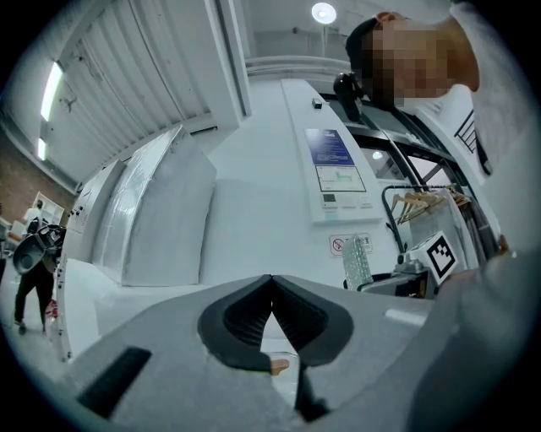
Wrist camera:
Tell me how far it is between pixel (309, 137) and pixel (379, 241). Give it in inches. 35.6 in
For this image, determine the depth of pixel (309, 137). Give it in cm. 92.9 cm
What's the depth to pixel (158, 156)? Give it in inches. 14.4 in
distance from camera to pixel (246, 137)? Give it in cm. 103.8 cm
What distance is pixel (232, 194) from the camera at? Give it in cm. 78.0 cm
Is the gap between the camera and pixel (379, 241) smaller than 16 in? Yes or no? no
